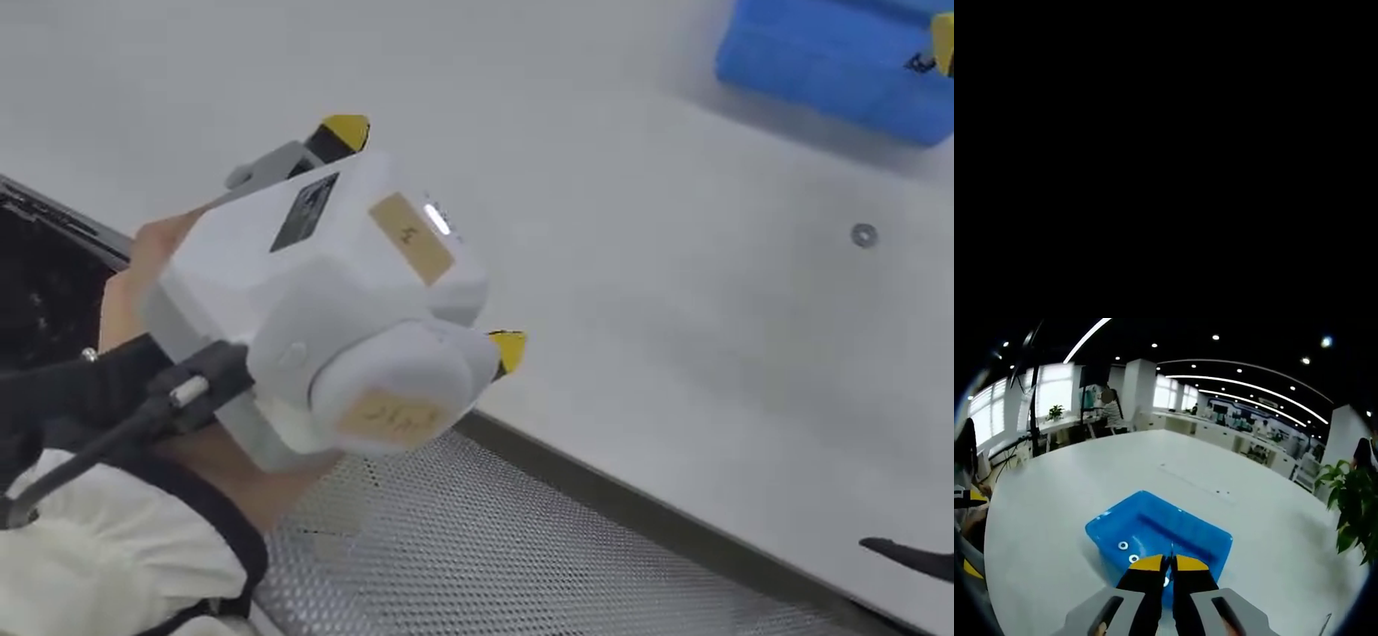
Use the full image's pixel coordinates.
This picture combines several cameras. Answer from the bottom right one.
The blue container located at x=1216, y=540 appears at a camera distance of 0.19 m.
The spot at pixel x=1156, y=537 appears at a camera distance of 0.22 m.
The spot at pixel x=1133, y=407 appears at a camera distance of 3.56 m.
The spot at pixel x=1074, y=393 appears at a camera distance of 2.87 m.
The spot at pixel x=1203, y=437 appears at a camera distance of 2.51 m.
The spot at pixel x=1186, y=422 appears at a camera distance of 3.48 m.
